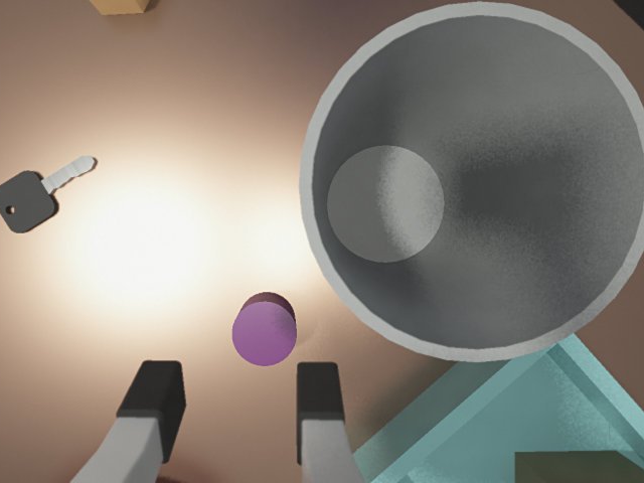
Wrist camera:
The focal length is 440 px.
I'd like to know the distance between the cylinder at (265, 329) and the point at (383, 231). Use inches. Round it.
3 in.
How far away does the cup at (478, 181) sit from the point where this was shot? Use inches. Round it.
7 in.
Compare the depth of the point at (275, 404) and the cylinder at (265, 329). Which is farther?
The point at (275, 404).
